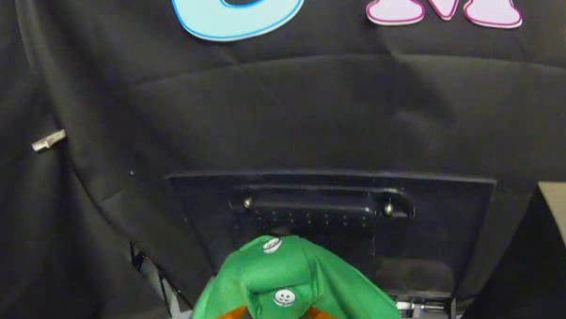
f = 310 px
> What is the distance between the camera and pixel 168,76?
about 66.8 centimeters
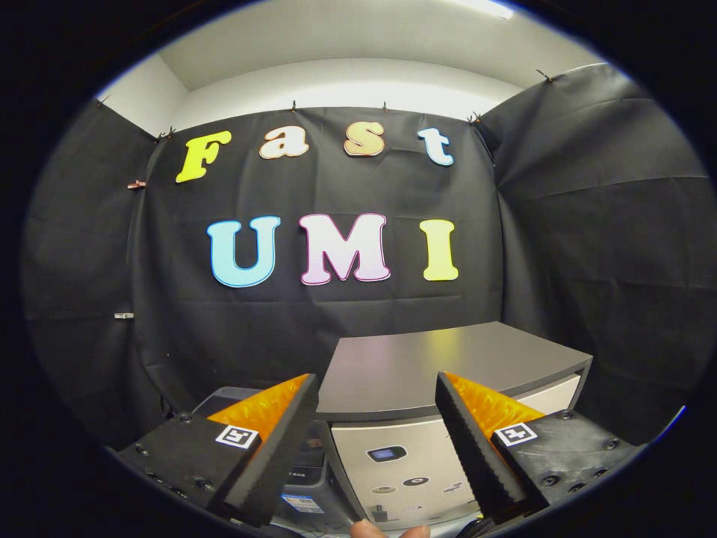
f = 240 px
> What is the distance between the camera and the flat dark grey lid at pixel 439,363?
about 32.2 centimeters
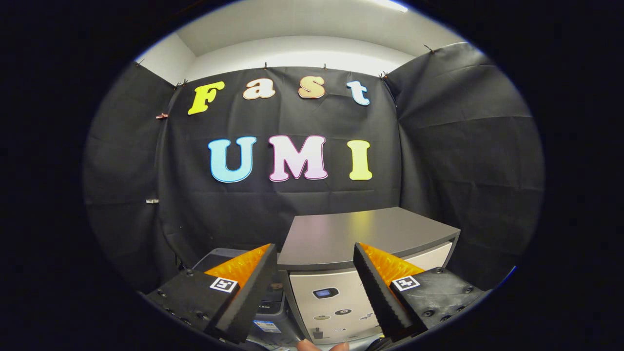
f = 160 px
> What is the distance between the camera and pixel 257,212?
about 89.1 centimeters
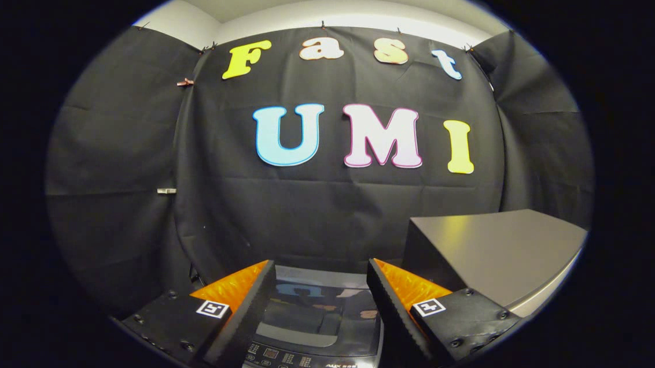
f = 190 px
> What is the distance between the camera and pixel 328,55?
about 78.5 centimeters
